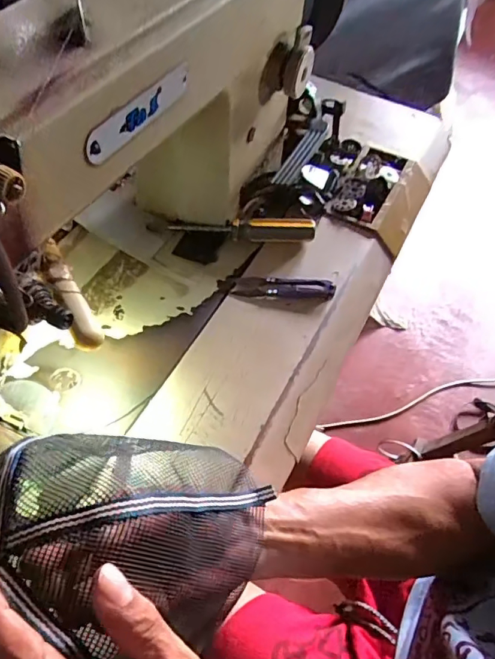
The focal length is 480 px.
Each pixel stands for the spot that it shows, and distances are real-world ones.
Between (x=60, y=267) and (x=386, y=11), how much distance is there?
116.2 centimetres

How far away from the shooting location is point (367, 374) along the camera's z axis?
135.6 centimetres

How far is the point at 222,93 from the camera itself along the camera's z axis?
0.403 m

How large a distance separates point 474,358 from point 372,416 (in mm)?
406

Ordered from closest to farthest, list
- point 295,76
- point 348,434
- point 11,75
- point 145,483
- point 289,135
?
point 11,75, point 145,483, point 295,76, point 289,135, point 348,434

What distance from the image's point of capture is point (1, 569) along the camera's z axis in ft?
0.623

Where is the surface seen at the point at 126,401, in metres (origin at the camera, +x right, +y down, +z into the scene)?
(-0.100, 0.062, 0.390)

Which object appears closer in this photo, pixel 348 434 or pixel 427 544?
pixel 427 544

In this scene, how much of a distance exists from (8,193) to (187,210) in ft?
0.989

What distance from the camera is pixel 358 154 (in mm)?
611

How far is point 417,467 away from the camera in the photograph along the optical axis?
38.3cm

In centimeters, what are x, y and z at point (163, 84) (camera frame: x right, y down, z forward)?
(-5.3, -15.0, 32.0)

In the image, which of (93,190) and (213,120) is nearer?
(93,190)

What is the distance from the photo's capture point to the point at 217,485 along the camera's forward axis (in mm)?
298

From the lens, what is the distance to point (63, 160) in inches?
10.50

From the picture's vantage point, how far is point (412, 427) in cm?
128.6

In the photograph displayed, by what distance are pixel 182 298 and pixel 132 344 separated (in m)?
0.070

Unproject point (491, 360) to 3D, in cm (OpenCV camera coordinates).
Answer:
(72.8, 10.2, 145.0)

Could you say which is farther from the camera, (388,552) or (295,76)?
(295,76)

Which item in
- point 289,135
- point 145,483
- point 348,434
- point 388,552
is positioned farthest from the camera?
point 348,434

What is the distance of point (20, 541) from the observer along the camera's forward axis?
0.194 metres

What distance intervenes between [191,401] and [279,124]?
0.298 meters

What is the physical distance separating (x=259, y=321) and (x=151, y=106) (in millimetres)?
203
